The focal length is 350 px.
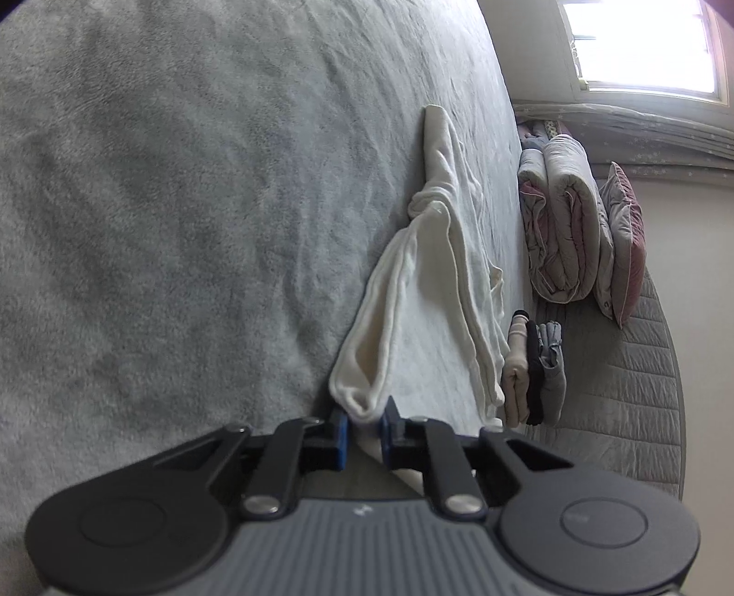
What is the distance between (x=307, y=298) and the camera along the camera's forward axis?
5.21 inches

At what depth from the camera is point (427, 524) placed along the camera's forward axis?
54mm

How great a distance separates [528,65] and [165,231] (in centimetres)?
254.5

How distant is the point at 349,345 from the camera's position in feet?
0.486

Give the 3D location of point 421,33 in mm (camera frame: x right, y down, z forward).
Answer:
(56, -272, 274)

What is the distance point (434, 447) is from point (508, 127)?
1.115 m

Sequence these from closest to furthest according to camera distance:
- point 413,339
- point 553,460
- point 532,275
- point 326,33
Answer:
point 553,460 → point 326,33 → point 413,339 → point 532,275

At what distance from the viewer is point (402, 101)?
8.58 inches

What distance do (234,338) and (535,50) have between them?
8.373 ft

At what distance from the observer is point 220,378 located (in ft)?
0.312

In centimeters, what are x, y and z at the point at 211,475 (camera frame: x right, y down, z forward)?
(-3.5, 3.9, 6.4)

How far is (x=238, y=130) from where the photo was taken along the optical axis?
3.89 inches

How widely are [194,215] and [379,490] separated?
172 millimetres

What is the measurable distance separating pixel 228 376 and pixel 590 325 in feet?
4.555

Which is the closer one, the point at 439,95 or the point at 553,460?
the point at 553,460

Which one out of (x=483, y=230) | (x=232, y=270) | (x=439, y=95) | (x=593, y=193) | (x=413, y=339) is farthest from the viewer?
(x=593, y=193)

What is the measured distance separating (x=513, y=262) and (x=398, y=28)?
1.938 feet

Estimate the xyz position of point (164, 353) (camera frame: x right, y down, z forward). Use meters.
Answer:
(-0.053, 0.014, 0.079)

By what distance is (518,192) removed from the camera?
0.964 meters

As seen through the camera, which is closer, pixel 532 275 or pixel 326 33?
pixel 326 33

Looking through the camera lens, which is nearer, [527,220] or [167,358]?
[167,358]

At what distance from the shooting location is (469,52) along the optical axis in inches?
20.05

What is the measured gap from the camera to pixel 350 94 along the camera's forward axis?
16.0cm
